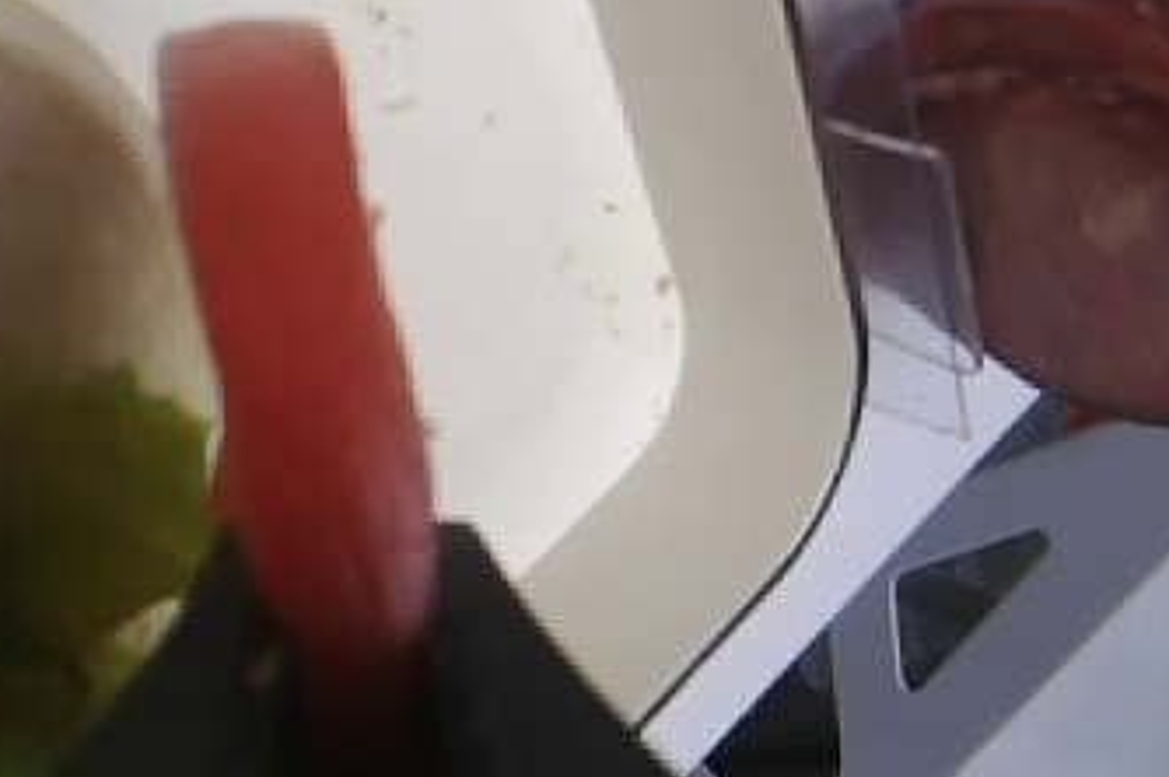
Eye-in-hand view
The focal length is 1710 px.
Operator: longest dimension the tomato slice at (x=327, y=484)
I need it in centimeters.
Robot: About 4.6 cm
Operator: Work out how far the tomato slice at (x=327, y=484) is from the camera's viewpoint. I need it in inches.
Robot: About 4.1 in
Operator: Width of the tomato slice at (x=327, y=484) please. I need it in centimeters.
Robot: About 1.1 cm
